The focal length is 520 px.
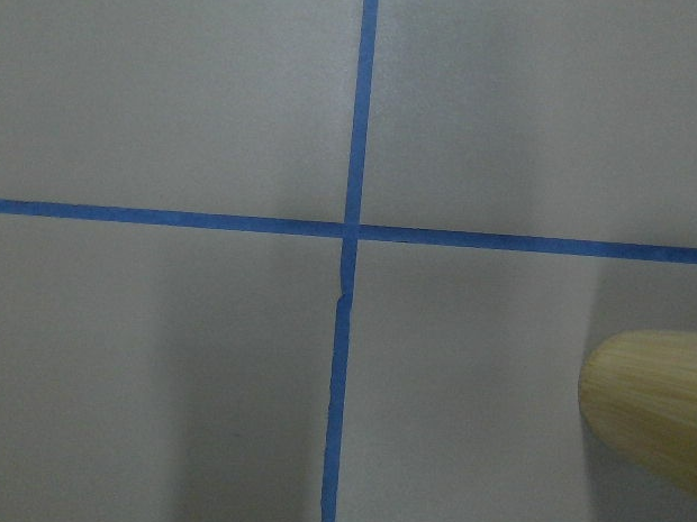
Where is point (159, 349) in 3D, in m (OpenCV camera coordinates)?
(-0.125, 0.059, 0.345)

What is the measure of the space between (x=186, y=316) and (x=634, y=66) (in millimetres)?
343

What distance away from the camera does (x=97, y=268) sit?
0.349 metres

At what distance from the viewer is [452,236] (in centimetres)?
34.4

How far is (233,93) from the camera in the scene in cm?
35.3

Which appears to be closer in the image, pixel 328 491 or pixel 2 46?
pixel 328 491

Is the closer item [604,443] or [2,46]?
[604,443]

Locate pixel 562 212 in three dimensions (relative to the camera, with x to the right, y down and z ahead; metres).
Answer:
(0.141, -0.032, 0.342)

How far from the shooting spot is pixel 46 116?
356 mm

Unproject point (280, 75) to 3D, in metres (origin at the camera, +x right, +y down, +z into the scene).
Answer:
(-0.046, -0.126, 0.353)

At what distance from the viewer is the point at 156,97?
35.5cm

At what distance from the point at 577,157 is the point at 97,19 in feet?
1.121

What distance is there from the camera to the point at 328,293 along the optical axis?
343 mm

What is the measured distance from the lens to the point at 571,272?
339 millimetres

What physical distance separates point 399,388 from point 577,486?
0.127 meters

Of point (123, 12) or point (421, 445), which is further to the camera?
point (123, 12)

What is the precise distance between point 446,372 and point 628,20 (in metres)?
0.267

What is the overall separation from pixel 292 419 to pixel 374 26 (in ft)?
0.884

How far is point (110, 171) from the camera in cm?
35.3

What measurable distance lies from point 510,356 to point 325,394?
12.3cm

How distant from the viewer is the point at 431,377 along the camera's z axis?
1.109 feet
